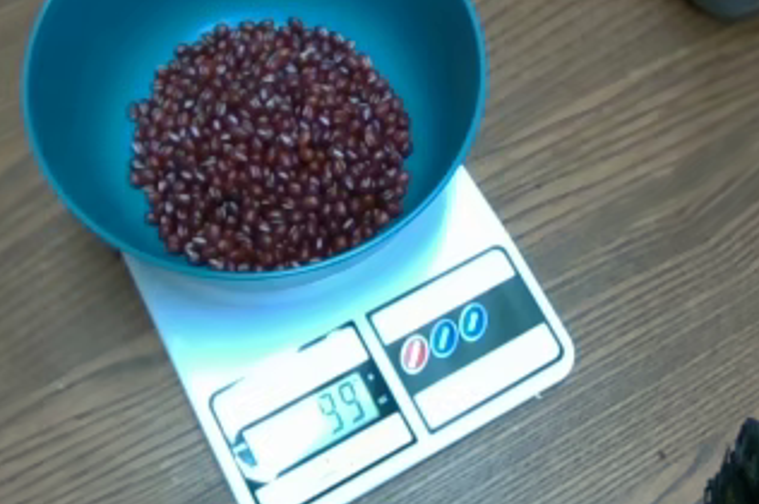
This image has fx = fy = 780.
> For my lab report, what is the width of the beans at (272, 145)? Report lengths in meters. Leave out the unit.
0.118
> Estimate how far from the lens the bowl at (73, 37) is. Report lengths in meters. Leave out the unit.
0.307
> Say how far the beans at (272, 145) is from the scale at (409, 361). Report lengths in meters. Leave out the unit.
0.107
